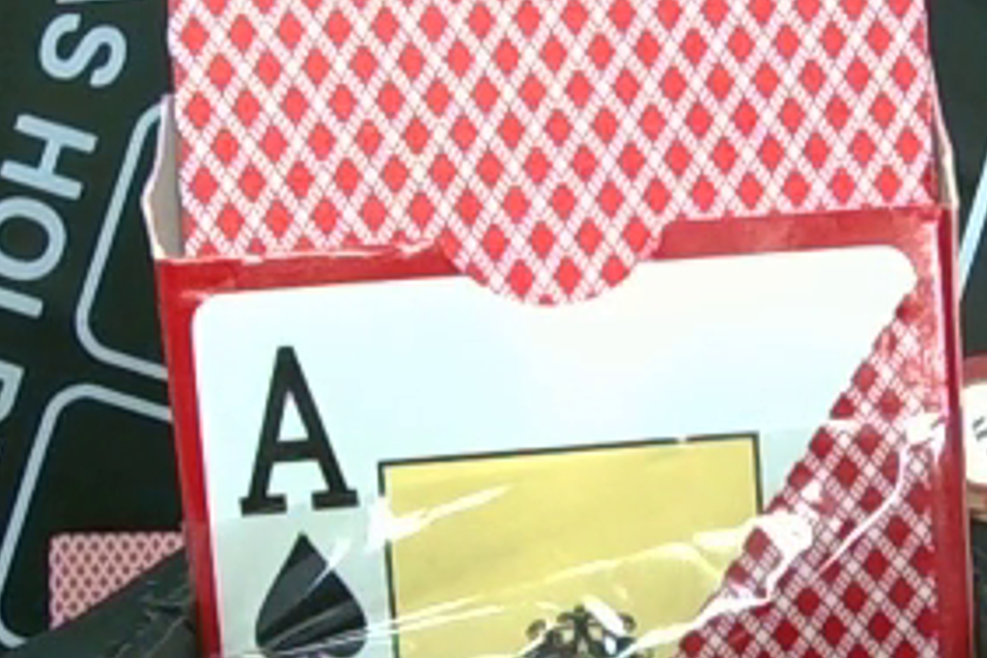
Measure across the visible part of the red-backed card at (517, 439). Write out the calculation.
Physical span ≈ 6.3 cm
Endpoints: (178, 457), (951, 418)
Apparent span = √((951 − 178)² + (457 − 418)²) = 774 px
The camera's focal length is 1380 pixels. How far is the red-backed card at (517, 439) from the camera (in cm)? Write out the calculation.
Depth = focal length × physical span / apparent span = 1380 × 6.3 / 774 = 11.2 cm
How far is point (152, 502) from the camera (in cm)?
35.8
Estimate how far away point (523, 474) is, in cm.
11.0
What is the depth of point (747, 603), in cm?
11.1
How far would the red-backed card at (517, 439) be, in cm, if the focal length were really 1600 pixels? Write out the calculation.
Depth = focal length × physical span / apparent span = 1600 × 6.3 / 774 = 13.0 cm
